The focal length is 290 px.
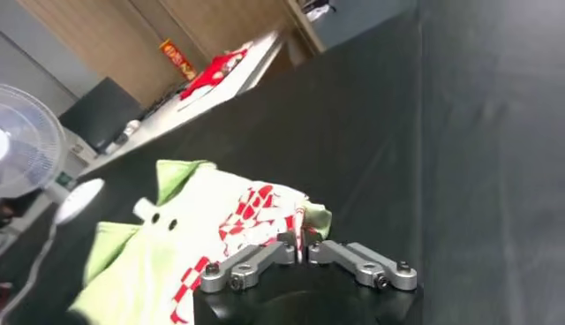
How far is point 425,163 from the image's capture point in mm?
227

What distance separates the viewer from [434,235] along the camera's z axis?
7.23 inches

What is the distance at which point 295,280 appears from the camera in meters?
0.159

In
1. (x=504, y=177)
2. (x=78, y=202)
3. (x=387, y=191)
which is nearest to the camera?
(x=504, y=177)

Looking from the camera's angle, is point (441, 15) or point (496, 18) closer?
point (496, 18)

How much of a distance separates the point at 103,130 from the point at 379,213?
1.624 m

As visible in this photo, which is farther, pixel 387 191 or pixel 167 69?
pixel 167 69

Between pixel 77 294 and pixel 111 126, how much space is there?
49.17 inches

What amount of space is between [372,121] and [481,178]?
0.134 m

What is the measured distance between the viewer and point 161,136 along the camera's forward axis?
93.8cm

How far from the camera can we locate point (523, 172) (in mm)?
177

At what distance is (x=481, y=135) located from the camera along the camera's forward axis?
213mm

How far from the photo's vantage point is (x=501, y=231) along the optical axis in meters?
0.162

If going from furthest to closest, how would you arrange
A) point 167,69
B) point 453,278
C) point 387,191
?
point 167,69, point 387,191, point 453,278

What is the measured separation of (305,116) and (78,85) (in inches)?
140.39

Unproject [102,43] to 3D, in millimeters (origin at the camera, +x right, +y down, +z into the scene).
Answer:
(-1108, -753, 1756)

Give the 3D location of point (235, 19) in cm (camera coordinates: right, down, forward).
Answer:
(-23.6, -71.0, 139.5)

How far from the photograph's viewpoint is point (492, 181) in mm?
185

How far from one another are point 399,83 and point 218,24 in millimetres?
1323

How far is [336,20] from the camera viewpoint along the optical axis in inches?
142.56

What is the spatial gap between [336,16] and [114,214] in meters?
3.898

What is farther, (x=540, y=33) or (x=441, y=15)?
(x=441, y=15)

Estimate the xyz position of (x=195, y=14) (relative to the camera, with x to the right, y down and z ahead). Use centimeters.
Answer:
(-42.7, -73.4, 138.8)
